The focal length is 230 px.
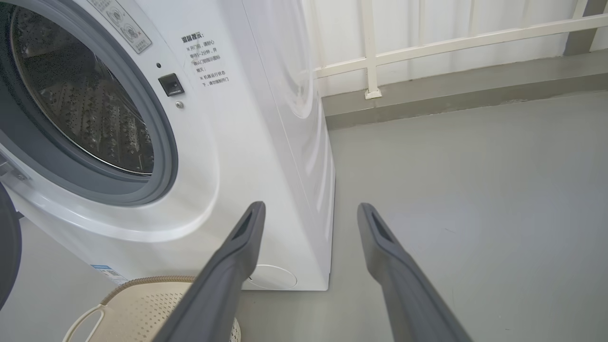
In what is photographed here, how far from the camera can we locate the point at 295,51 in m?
0.389

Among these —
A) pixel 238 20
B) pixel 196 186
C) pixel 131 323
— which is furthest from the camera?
pixel 131 323

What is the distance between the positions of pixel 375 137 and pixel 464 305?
621 millimetres

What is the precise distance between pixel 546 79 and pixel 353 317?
1.049m

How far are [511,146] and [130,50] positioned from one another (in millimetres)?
900

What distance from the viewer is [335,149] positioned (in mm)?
903

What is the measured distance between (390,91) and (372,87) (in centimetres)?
10.0

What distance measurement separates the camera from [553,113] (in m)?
0.730

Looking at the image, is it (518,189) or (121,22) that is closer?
(121,22)

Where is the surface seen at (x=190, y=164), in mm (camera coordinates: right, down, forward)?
(-158, -8, 318)

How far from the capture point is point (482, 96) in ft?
2.790

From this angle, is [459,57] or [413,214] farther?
[459,57]

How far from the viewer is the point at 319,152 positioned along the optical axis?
52.3 cm

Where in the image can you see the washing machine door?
(8, 246)

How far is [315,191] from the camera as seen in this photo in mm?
435

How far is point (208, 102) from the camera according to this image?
9.25 inches

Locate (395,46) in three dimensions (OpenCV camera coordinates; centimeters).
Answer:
(36.6, -49.9, 92.5)

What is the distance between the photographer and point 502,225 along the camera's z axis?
1.610 ft
